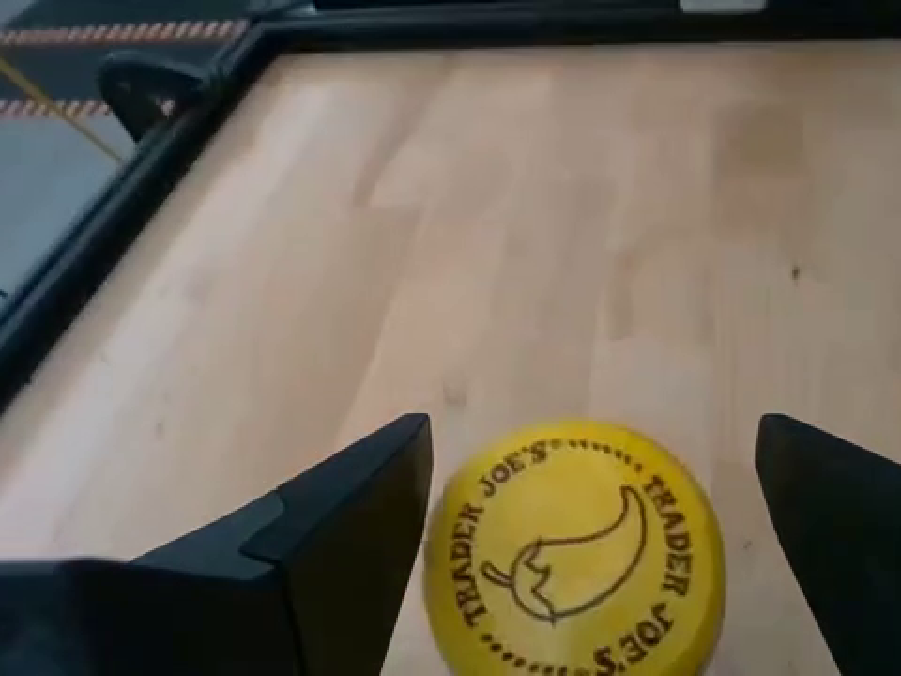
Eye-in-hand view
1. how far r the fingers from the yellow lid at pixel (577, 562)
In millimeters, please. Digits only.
23
